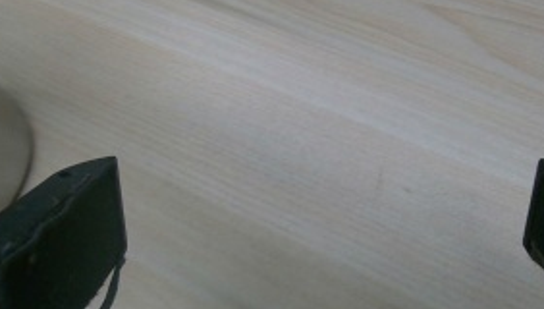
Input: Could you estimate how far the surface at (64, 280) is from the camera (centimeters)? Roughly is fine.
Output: It's 7 cm away.
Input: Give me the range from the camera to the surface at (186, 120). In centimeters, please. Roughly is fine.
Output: Looks like 17 cm.
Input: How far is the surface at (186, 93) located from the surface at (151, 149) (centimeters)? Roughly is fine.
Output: roughly 3 cm
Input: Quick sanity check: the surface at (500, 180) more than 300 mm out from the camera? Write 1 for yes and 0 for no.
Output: 0
